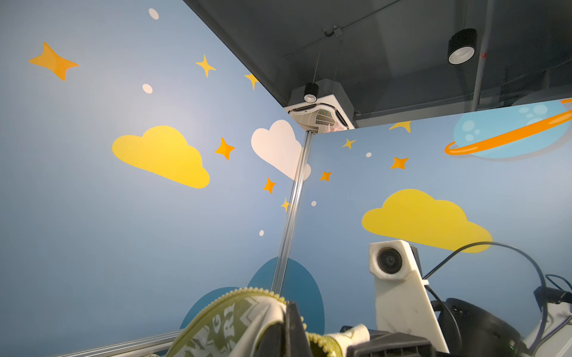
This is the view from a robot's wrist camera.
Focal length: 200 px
> Need depth of point <169, 59> from the camera.
Approximately 53.3 cm
> Estimate depth: point <213, 147>.
Approximately 64.7 cm
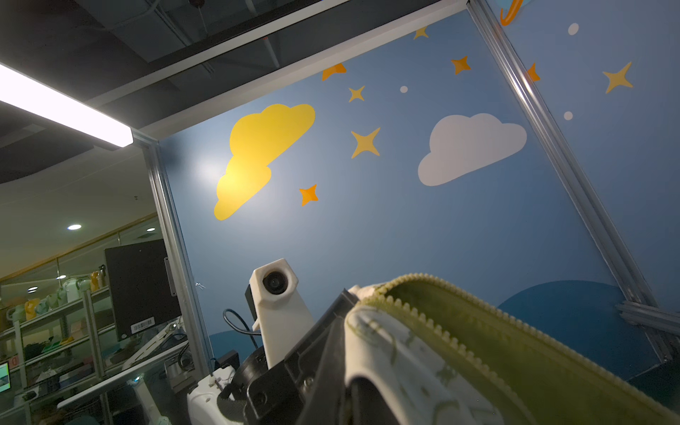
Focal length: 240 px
> Need depth of point <373, 352> from the camera.
Approximately 7.2 cm
> Estimate depth: point <572, 73>.
Approximately 54.5 cm
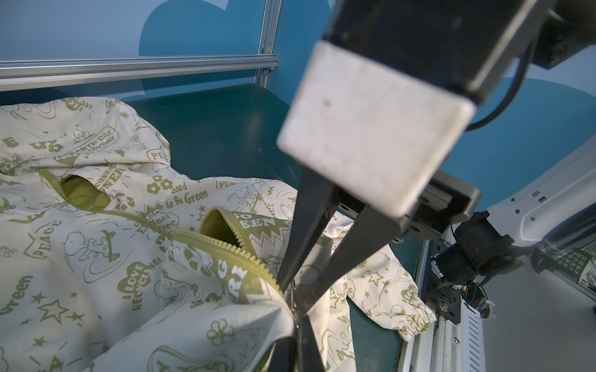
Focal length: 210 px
> Need depth of point <236, 287> from the camera.
Approximately 10.8 cm
> Estimate depth: point <113, 33>.
Approximately 40.6 cm
